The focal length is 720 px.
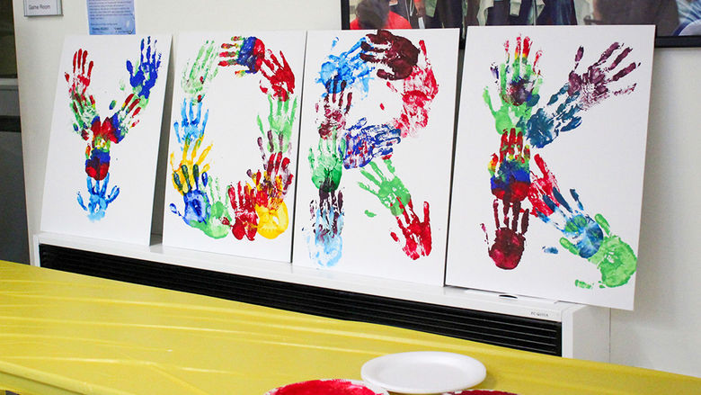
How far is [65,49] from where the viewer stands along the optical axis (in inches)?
144

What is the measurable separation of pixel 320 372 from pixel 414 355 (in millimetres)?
209

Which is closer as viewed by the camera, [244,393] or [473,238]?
[244,393]

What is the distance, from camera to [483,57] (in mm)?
2553

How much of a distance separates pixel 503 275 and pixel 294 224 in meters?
0.93

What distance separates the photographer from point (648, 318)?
8.20ft

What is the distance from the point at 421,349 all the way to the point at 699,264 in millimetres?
1230

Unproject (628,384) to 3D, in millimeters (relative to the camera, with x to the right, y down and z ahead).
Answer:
(558, 375, 1438)

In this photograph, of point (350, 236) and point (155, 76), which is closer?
point (350, 236)

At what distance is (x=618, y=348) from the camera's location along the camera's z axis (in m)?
2.55

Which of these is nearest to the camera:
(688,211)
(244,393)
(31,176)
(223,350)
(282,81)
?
(244,393)

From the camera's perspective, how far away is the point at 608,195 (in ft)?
7.64

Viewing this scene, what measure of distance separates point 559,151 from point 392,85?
0.69 metres

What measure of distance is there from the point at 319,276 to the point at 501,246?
72 cm

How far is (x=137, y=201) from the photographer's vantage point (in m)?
3.39

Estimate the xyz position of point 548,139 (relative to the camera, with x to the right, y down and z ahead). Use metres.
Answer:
(0.67, -0.20, 2.43)

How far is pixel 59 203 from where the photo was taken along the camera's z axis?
363 cm

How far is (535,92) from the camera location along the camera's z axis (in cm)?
247

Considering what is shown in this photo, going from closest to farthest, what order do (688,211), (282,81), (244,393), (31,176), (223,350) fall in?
(244,393)
(223,350)
(688,211)
(282,81)
(31,176)

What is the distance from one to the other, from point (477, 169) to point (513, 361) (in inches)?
41.7

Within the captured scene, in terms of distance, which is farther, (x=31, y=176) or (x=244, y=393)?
(x=31, y=176)

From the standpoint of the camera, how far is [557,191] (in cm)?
240

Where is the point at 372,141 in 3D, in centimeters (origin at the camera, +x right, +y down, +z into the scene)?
(8, -21, 276)
